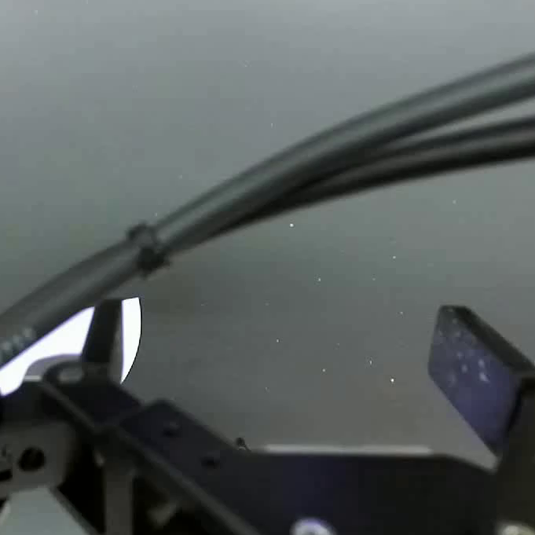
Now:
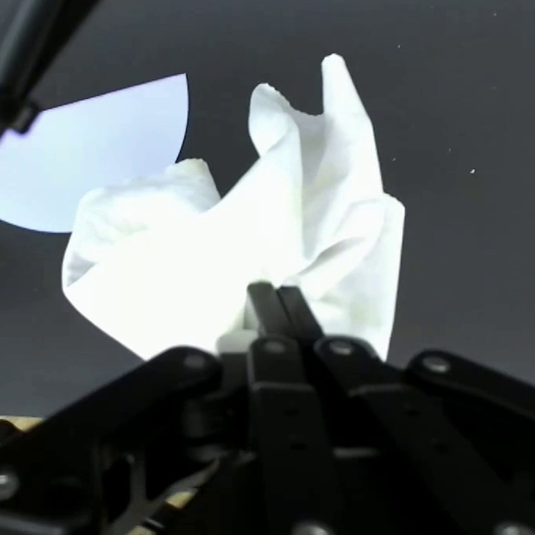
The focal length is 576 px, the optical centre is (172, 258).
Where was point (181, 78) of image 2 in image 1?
[135, 300]
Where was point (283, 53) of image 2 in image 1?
[223, 281]
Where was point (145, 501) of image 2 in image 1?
on the gripper
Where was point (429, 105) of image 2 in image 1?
[350, 325]
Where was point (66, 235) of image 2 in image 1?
hidden
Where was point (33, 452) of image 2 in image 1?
on the gripper
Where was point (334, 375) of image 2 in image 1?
on the gripper
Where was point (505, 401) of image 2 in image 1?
on the gripper
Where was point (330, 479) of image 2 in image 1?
on the gripper
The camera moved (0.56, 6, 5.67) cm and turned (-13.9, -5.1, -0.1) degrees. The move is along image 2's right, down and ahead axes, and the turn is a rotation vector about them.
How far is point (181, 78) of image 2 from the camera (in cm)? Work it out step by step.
Match in image 1: (135, 300)
Lens distortion: small
Corrected for the turn = (135, 300) rotated by (13.9, 5.1, 0.1) degrees = (186, 159)
Shift in y = 159 − 78 = 81 px
Pixels from centre = 159 − 258 = -99 px
Depth = (focal length × move down − pixels from centre × move ahead) ÷ shift = (576 × 6 − (-99) × 5.67) ÷ 81 = (3456 − (-561.33)) ÷ 81 = 4017.33 ÷ 81 = 49.6 cm
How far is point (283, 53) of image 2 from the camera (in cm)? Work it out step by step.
Match in image 1: (223, 281)
Lens distortion: small
Corrected for the turn = (223, 281) rotated by (13.9, 5.1, 0.1) degrees = (277, 139)
Shift in y = 139 − 53 = 86 px
Pixels from centre = 139 − 258 = -119 px
Depth = (focal length × move down − pixels from centre × move ahead) ÷ shift = (576 × 6 − (-119) × 5.67) ÷ 86 = (3456 − (-674.73)) ÷ 86 = 4130.73 ÷ 86 = 48.0 cm
